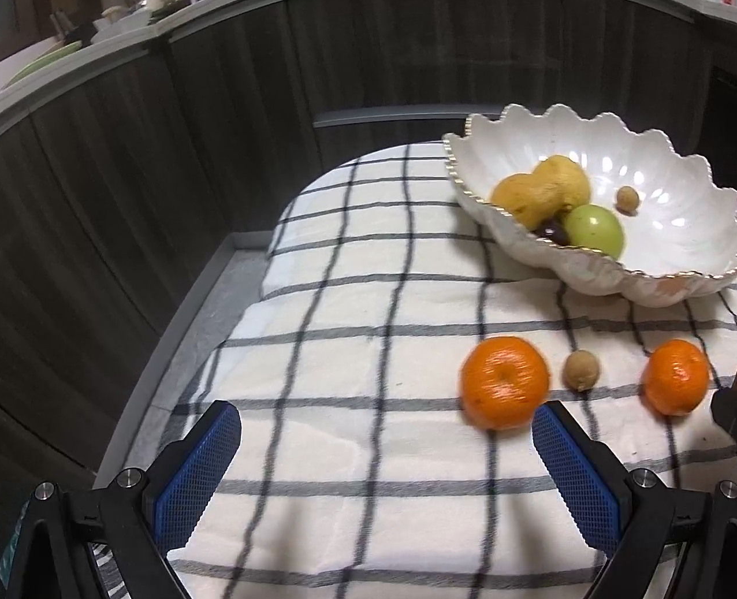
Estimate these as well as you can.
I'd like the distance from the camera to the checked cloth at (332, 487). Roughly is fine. I'd estimate 16 cm.
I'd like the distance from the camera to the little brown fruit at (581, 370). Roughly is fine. I'd estimate 17 cm.
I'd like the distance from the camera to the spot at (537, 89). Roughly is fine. I'd estimate 63 cm.
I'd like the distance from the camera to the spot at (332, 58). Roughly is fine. I'd estimate 67 cm.
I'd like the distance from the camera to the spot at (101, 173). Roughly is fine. I'd estimate 59 cm.
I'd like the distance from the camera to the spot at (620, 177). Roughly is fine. I'd estimate 30 cm.
